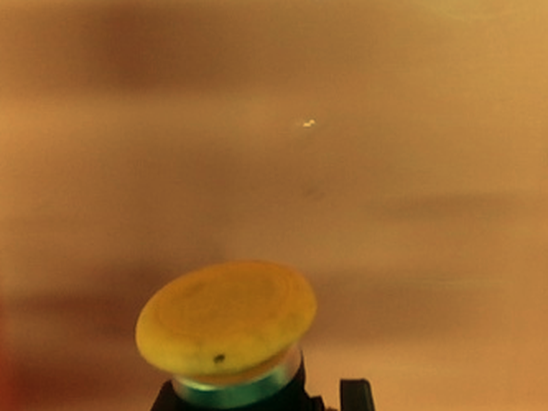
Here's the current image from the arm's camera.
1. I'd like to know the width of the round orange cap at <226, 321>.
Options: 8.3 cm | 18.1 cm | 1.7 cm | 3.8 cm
3.8 cm
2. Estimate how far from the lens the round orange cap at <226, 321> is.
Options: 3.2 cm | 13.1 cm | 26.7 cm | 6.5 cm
13.1 cm
